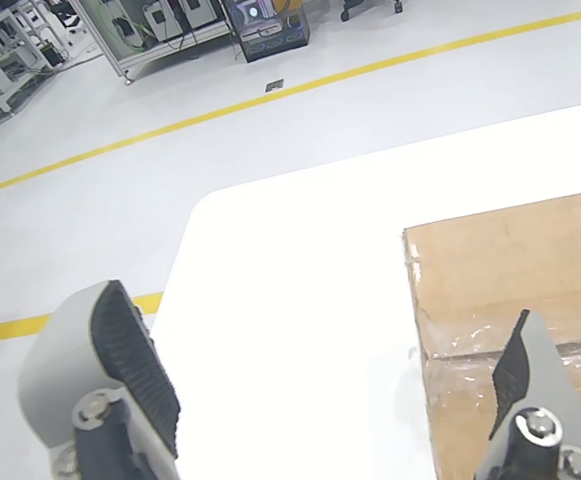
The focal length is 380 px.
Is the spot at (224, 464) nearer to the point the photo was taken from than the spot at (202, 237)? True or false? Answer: true
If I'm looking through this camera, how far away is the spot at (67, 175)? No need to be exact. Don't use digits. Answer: two hundred sixty centimetres
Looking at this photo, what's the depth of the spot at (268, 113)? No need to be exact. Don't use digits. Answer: two hundred twenty-six centimetres
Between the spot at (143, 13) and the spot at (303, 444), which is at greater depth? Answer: the spot at (143, 13)
